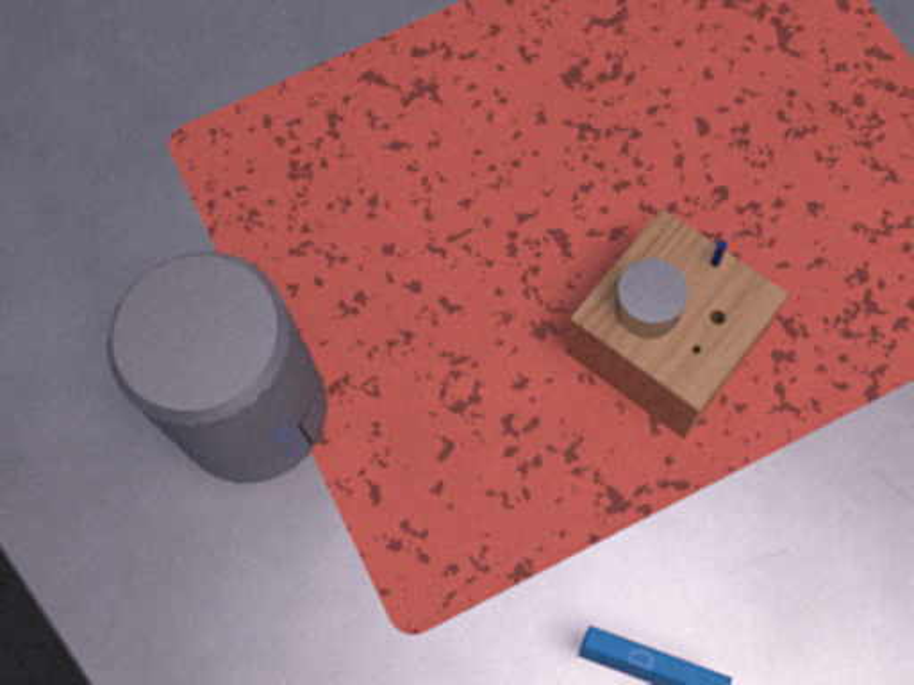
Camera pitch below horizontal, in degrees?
69°
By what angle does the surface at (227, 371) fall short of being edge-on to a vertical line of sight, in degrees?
90°
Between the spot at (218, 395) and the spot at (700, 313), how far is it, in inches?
8.5 in
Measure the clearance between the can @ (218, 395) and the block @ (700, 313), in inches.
4.7 in
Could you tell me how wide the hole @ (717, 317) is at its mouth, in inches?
0.3 in
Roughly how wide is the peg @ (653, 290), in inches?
1.2 in
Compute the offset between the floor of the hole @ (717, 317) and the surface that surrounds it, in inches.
0.5 in
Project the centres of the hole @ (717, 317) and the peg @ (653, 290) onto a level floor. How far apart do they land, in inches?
1.2 in
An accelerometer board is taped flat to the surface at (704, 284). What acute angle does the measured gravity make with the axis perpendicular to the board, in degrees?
0°
